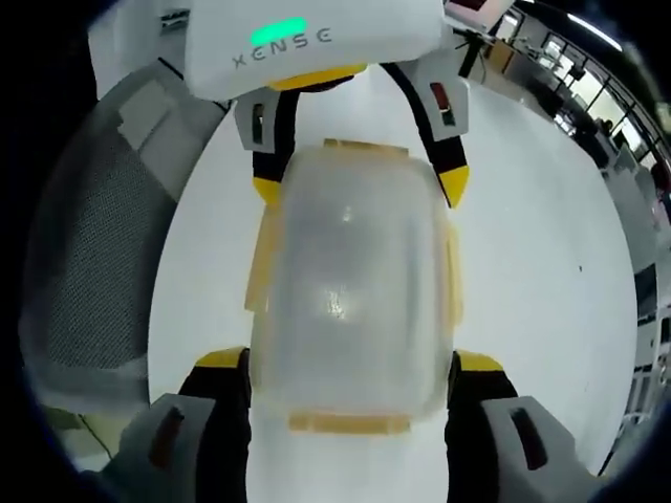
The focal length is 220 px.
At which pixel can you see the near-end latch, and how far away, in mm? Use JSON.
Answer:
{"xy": [349, 422], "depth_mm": 88}

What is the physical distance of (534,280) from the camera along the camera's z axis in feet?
0.646

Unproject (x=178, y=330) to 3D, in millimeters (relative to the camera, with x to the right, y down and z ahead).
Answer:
(-160, 73, 163)

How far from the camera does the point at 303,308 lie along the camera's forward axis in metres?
0.107

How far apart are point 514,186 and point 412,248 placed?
0.879ft

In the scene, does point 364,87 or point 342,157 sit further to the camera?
point 364,87

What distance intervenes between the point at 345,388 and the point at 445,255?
0.089 meters

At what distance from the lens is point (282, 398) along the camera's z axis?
0.093 meters

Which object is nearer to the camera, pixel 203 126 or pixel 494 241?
pixel 494 241

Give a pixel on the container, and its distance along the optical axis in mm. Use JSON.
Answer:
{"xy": [351, 293], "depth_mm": 109}

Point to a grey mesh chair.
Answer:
[84, 272]

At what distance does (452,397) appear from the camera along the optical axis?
7.3cm

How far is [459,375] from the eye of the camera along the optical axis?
7.5cm

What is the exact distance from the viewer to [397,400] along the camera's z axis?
92 millimetres

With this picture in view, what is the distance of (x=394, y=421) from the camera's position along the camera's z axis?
0.290 feet

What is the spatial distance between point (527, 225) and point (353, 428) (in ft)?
1.005

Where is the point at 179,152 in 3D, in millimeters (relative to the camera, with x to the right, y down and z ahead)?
(-246, -154, 241)

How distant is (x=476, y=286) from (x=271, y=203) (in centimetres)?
20.1

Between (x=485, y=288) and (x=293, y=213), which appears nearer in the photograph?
(x=293, y=213)

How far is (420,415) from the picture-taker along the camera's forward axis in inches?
3.64
